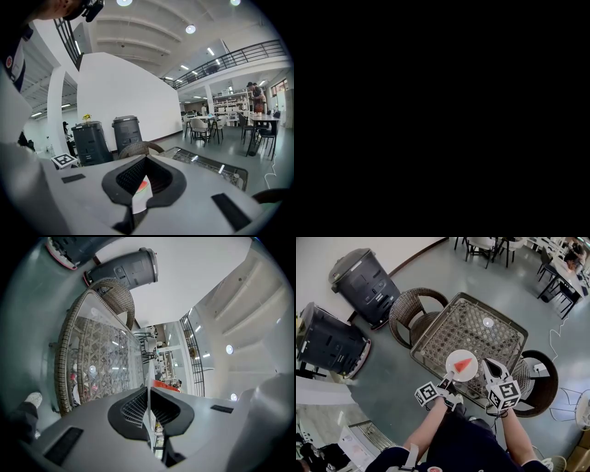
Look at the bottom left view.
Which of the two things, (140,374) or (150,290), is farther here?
(150,290)

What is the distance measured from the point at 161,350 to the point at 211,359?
12.673 ft

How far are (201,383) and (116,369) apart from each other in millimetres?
5268

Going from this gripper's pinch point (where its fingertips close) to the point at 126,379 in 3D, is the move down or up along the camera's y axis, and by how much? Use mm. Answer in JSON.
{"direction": "down", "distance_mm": 77}

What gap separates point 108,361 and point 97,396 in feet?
0.411

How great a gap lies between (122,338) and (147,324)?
282.6cm

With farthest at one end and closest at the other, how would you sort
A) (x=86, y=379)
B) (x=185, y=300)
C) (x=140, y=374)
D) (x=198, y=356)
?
1. (x=198, y=356)
2. (x=185, y=300)
3. (x=140, y=374)
4. (x=86, y=379)

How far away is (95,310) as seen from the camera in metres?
0.177

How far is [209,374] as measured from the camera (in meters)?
3.650

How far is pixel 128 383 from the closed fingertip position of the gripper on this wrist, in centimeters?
27.3

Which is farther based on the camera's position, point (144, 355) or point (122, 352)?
point (144, 355)

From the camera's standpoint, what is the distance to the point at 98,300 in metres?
0.183

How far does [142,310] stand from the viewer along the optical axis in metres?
2.015

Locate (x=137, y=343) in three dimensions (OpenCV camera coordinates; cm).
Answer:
(-8.4, -9.5, 61.0)

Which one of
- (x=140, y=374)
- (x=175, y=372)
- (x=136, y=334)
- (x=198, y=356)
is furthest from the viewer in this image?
(x=175, y=372)

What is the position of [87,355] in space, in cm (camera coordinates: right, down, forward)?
(-16.4, 0.4, 15.3)

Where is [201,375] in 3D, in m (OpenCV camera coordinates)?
(3.548, 1.455, 3.765)

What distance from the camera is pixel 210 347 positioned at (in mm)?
3965

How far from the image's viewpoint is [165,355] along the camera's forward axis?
4.527 m

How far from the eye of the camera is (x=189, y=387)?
354.4cm

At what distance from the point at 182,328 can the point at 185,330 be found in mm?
307

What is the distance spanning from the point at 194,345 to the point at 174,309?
3.158 m

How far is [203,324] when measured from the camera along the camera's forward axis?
4126mm

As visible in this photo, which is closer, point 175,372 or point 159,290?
point 159,290

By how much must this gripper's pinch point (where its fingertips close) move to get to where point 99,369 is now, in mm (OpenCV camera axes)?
(-158, -6, 81)

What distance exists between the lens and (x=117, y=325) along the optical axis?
1.077ft

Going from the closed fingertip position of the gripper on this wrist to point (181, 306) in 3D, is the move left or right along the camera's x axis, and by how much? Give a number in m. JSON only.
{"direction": "right", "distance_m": 1.133}
